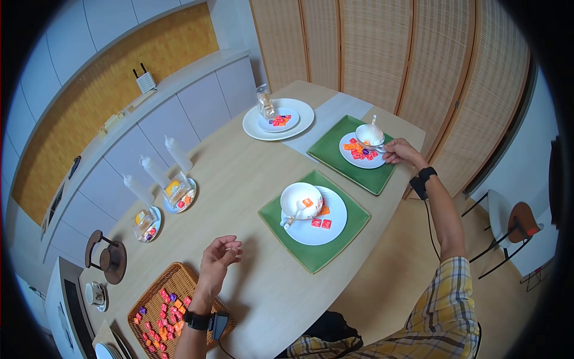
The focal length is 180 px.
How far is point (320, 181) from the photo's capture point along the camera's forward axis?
544mm

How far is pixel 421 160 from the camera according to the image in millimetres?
382

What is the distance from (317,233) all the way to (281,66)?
181.3 centimetres

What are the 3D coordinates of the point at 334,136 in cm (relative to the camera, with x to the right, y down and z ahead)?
(18.9, -16.9, 64.1)

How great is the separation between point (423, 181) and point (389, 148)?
0.156 meters

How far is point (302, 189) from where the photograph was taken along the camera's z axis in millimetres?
488

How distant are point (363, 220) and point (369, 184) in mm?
126

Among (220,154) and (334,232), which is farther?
(220,154)

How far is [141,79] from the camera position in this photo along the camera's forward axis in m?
1.293

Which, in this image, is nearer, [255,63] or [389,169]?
[389,169]

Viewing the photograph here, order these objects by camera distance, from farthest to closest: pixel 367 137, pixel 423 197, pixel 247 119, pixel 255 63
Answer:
pixel 255 63, pixel 247 119, pixel 367 137, pixel 423 197

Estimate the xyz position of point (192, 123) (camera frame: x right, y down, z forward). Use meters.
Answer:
(-0.916, -0.607, 1.643)

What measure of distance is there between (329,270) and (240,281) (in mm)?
227

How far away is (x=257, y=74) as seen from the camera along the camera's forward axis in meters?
2.061

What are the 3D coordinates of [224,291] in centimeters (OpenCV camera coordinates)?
(-15.5, 28.9, 41.2)

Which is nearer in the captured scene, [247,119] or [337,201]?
[337,201]

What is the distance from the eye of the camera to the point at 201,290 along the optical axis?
0.284 metres

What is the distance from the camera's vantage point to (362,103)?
2.549 ft

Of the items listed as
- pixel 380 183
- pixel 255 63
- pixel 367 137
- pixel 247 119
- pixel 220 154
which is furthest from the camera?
pixel 255 63

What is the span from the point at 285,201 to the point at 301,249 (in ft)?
0.423

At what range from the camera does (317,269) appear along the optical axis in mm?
401

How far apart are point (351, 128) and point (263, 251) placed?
55.4cm

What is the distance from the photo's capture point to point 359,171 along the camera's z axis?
0.557 m
